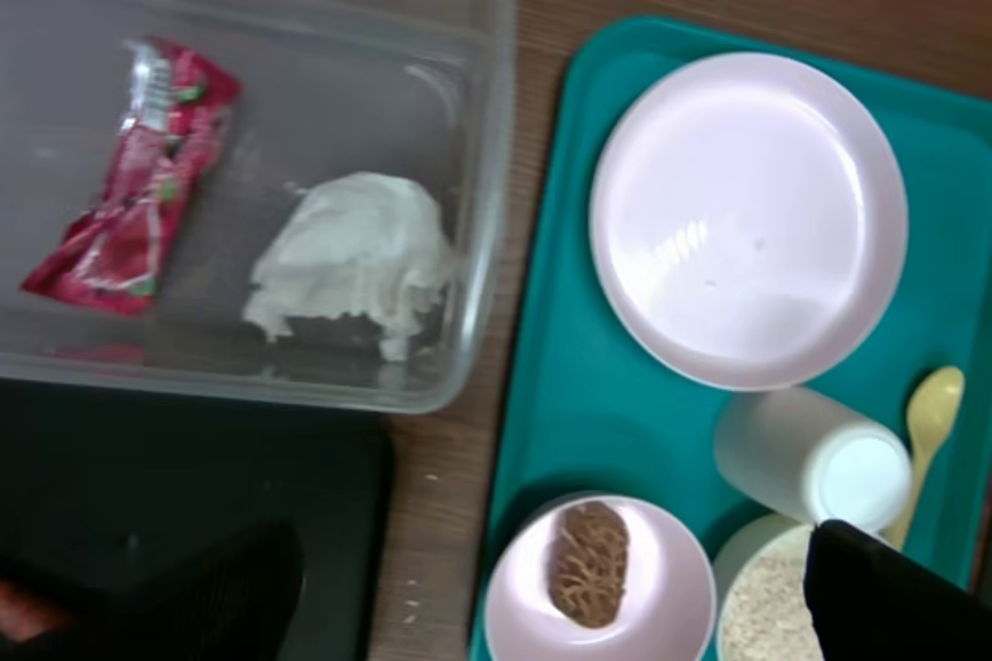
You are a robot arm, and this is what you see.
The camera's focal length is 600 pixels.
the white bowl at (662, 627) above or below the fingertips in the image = below
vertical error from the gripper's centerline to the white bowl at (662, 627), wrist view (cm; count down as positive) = +22.2
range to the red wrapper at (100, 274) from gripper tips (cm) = 29.2
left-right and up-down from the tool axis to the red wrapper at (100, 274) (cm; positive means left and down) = +21.7, +2.7
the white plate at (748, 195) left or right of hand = right
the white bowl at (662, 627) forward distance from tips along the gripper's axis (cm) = 15.5
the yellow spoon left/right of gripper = right
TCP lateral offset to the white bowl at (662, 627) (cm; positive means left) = -5.9
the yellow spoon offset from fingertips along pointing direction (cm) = 23.7
